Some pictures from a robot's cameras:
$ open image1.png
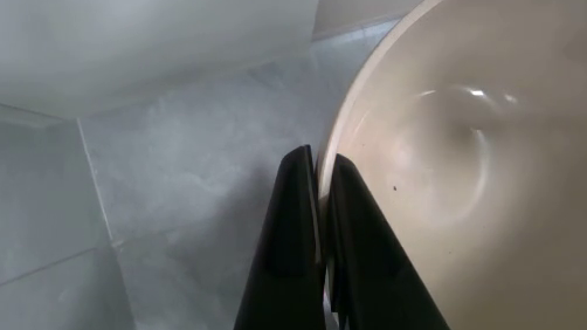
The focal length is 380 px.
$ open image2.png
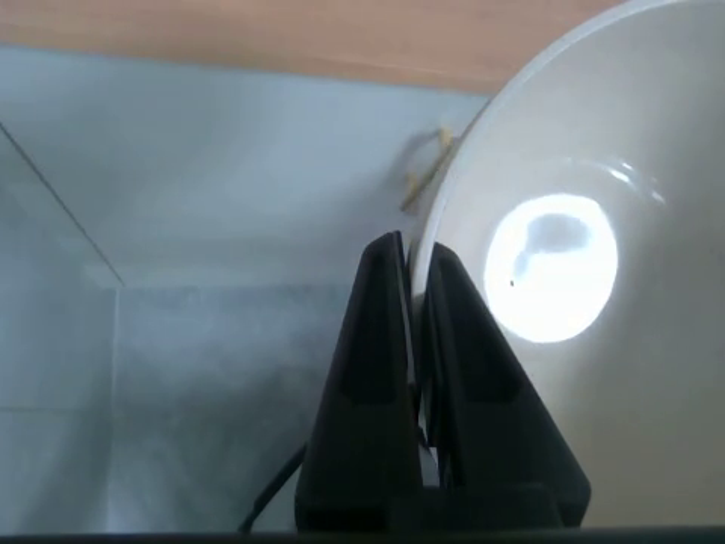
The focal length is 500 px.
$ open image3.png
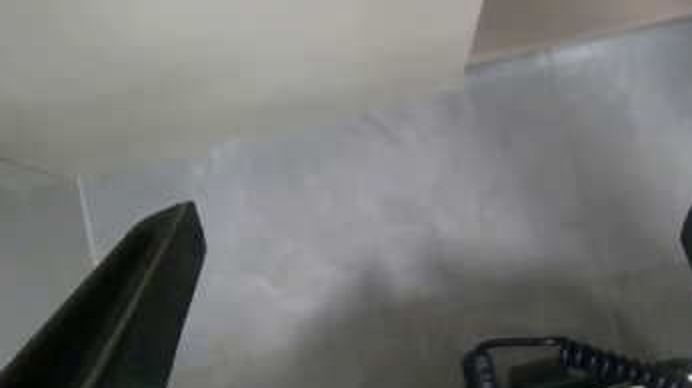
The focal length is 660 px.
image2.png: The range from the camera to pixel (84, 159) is 45.5 centimetres.
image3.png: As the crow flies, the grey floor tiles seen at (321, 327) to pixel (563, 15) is 40.8 centimetres.
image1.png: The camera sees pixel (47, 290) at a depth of 49.4 centimetres.
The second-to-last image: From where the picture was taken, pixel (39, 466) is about 58.0 centimetres away.
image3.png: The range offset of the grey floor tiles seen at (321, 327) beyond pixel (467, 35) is 17.8 centimetres.
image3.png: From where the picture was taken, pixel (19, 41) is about 38.2 centimetres away.
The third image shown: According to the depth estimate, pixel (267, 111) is 63.1 centimetres from the camera.
